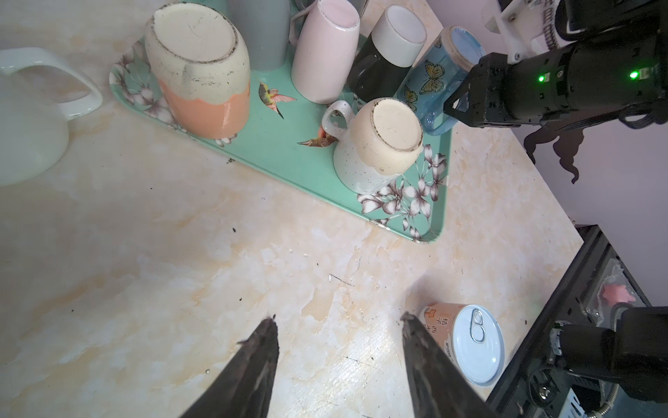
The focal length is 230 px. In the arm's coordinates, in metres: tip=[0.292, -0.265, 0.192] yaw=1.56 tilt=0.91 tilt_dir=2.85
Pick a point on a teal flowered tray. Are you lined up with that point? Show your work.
Teal flowered tray: at (282, 145)
Going straight down, the gripper lands at: (280, 314)
Offset right in the image ≈ -0.015 m
Offset up in the image ≈ 0.192 m
Image right, in the arm's axes = (cos(yaw), sin(yaw)) = (cos(1.56), sin(1.56)) = (0.011, 1.000)
Image up, in the arm's axes = (-sin(yaw), cos(yaw)) = (-1.000, 0.011)
Move = offset right × image right + offset up × image up = -0.015 × (0.011, 1.000) + 0.192 × (-1.000, 0.011) = (-0.192, -0.013) m
Target = tip + move = (0.292, -0.265) + (-0.192, -0.013) = (0.100, -0.278) m
Length of the move = √((-0.192)² + (-0.013)²) = 0.192 m
Lined up (within 0.02 m)? 0.192 ≥ 0.02, so no
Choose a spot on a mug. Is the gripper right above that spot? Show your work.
Mug: at (433, 79)
Going straight down, the gripper lands at: (280, 314)
Offset right in the image ≈ 0.184 m
Offset up in the image ≈ 0.292 m
Image right, in the arm's axes = (cos(yaw), sin(yaw)) = (cos(1.56), sin(1.56)) = (0.011, 1.000)
Image up, in the arm's axes = (-sin(yaw), cos(yaw)) = (-1.000, 0.011)
Move = offset right × image right + offset up × image up = 0.184 × (0.011, 1.000) + 0.292 × (-1.000, 0.011) = (-0.290, 0.187) m
Target = tip + move = (0.292, -0.265) + (-0.290, 0.187) = (0.002, -0.078) m
Length of the move = √((-0.290)² + 0.187²) = 0.345 m
Lined up (within 0.02 m)? 0.345 ≥ 0.02, so no
